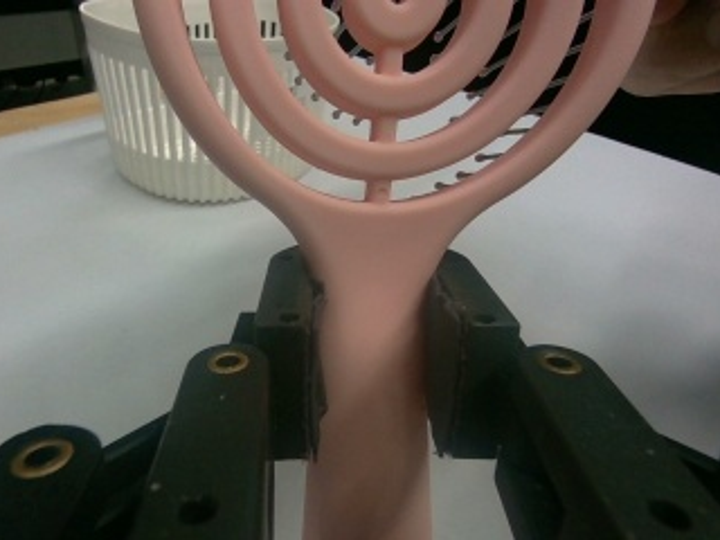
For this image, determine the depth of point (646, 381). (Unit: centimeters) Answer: 24.7 centimeters.
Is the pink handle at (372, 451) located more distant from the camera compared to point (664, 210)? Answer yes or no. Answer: No.
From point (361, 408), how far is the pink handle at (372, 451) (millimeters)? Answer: 9 millimeters.
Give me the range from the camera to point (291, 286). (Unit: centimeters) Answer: 8.7 centimeters.
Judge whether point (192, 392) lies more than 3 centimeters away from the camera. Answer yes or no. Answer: Yes.
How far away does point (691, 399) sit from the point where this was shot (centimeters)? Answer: 24.3 centimeters.
